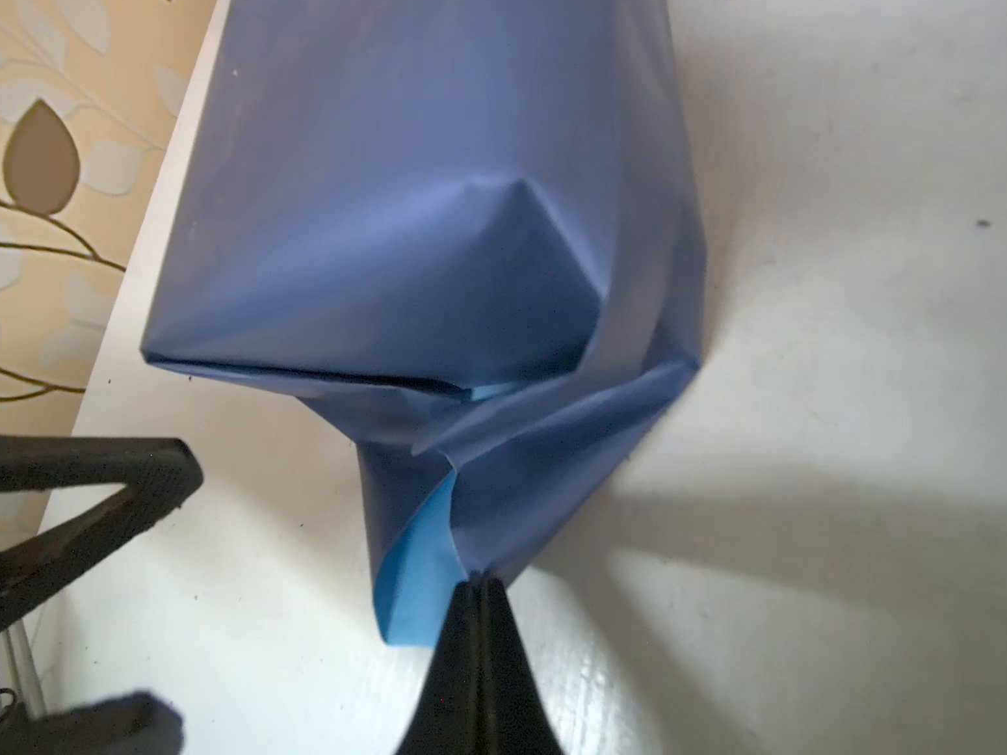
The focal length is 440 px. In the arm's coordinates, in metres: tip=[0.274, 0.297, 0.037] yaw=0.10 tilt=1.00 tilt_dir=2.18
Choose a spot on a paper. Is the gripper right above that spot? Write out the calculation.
Paper: at (415, 177)
Where the gripper would land: (542, 588)
Offset right in the picture: about 0.027 m (measured parallel to the ground, though from here the point appears left of the landing spot)
Offset up in the picture: about 0.059 m
Picture right, in the arm's axes = (cos(yaw), sin(yaw)) = (cos(0.10), sin(0.10)) = (0.995, 0.100)
Picture up, in the arm's axes = (-sin(yaw), cos(yaw)) = (-0.100, 0.995)
Move = offset right * picture right + offset up * picture up = 0.027 * (0.995, 0.100) + 0.059 * (-0.100, 0.995) = (0.021, 0.061) m
New position = tip + move = (0.274, 0.297) + (0.021, 0.061) = (0.295, 0.358) m
Distance to move = sqrt(0.021^2 + 0.061^2) = 0.065 m
Lined up (within 0.02 m)? 0.065 >= 0.02, so no
